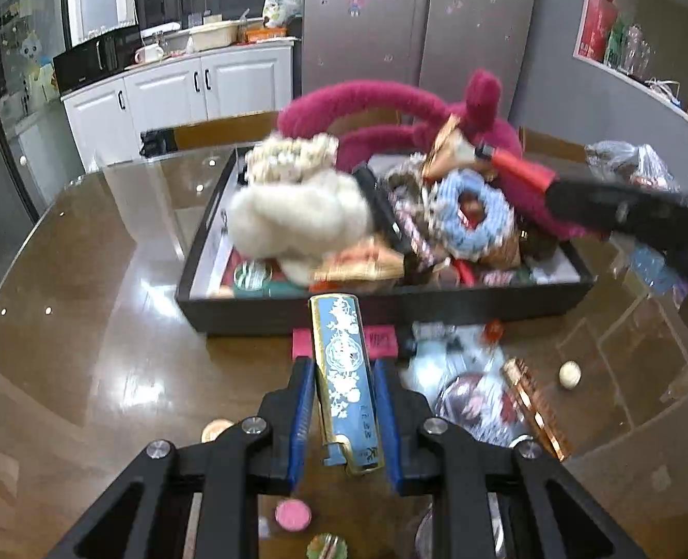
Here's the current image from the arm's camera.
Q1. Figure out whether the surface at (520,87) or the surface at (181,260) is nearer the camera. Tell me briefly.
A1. The surface at (181,260) is closest.

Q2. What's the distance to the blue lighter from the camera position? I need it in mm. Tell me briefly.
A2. The camera is 118 mm from the blue lighter.

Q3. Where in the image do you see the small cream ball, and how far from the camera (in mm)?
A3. (571,375), 184 mm

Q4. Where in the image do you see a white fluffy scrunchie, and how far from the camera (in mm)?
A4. (297,216), 184 mm

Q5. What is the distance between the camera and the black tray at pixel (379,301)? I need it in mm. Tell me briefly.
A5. 188 mm or so.

